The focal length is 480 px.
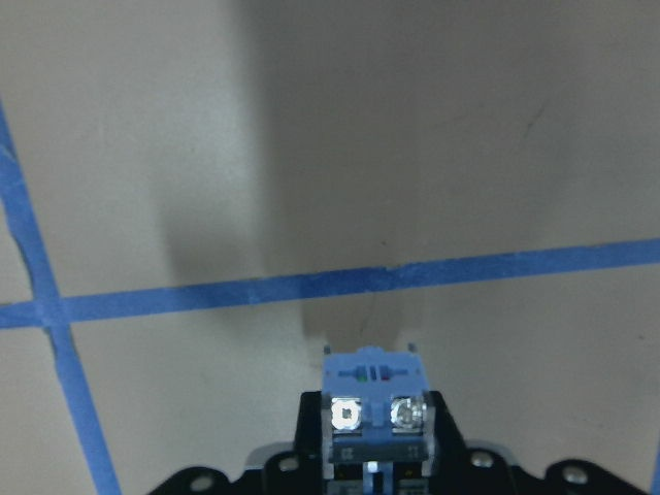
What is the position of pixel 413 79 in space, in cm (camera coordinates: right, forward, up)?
(2.5, 15.2, 5.4)

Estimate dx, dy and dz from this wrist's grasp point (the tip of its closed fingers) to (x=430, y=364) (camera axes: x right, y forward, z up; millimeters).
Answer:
(26, 27, 12)

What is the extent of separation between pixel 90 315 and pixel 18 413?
0.054m

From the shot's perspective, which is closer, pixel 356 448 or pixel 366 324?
pixel 356 448

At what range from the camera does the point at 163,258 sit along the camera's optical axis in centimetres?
16.7

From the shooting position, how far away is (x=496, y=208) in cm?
16.8

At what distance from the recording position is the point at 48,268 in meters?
0.165

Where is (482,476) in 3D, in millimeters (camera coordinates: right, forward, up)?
(33, 106, -51)

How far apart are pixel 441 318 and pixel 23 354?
0.156 meters

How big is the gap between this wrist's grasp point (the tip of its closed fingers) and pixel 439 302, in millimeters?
50

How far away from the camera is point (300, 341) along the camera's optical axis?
181mm

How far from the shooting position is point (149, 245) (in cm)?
16.5

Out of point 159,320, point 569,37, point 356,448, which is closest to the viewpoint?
point 356,448

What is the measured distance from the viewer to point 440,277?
17.5 cm

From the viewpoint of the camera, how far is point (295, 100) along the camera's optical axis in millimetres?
152

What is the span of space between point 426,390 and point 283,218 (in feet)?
0.240

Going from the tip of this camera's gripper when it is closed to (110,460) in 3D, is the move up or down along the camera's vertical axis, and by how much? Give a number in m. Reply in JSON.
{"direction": "down", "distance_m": 0.028}

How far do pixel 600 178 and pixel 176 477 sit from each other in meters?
0.160

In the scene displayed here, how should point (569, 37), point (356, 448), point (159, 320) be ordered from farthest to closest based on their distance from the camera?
point (159, 320) → point (569, 37) → point (356, 448)

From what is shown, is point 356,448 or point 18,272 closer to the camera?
point 356,448

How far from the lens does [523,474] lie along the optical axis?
116mm

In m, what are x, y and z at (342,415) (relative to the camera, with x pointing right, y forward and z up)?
(0.003, 0.129, -0.045)

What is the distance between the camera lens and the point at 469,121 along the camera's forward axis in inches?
6.19

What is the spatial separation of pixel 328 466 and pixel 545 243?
109 millimetres

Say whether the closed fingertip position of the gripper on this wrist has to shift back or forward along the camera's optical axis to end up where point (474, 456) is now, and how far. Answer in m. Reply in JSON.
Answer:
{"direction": "back", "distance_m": 0.047}

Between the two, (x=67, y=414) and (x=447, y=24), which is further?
(x=67, y=414)
